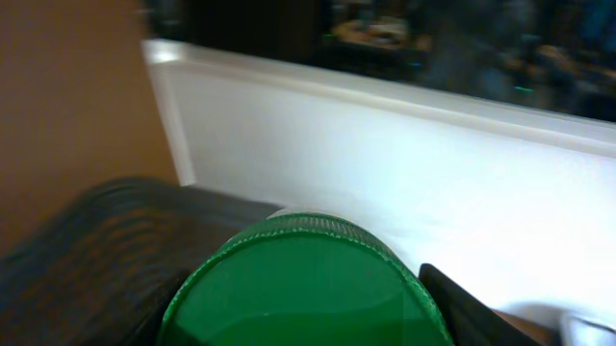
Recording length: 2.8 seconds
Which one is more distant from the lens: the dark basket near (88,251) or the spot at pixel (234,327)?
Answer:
dark basket near (88,251)
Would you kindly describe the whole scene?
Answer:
A rounded green object fills the bottom centre of the view, close to the camera. Behind it is a plain white panel with a dark area above it, and a dark, basket-like shape sits at the left beside a brown surface. Much of the background is blurry.
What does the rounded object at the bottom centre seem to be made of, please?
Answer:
It seems to be made of plastic.
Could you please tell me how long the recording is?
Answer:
The recording is 2.8 seconds long.
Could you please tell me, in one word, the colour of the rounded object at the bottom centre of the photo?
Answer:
Green
